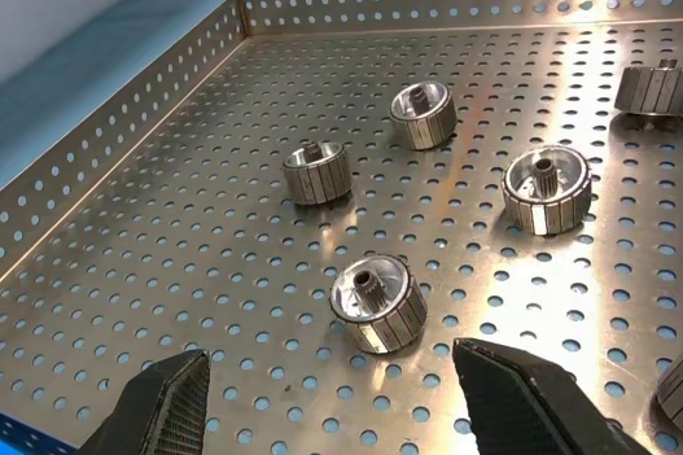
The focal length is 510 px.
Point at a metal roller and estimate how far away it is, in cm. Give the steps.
Location: (376, 297)
Edge pixels: (354, 262), (403, 345)
Size in the image = sqrt((403 - 354)**2 + (345 - 262)**2) = 96 px
Actual size ~ 4.6 cm
Distance = focal length * actual size / size in the image = 510 * 4.6 / 96 = 24.4 cm
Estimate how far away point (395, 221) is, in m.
0.298
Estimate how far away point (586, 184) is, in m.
0.246
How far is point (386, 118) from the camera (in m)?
0.373
